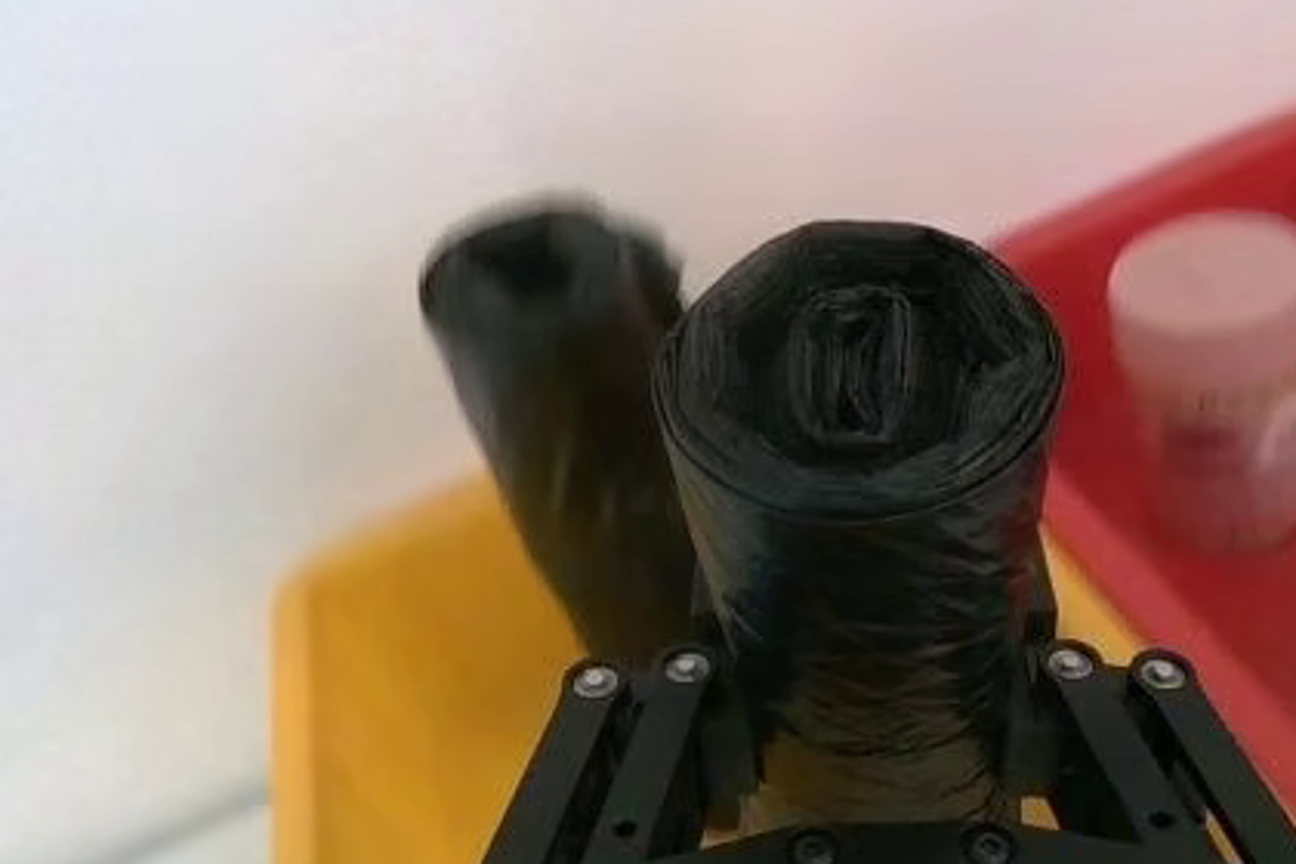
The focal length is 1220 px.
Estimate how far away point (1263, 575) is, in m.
0.338
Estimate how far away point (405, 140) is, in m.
0.281
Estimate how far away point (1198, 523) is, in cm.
34.0
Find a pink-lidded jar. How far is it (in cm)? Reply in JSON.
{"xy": [1217, 288], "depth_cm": 30.5}
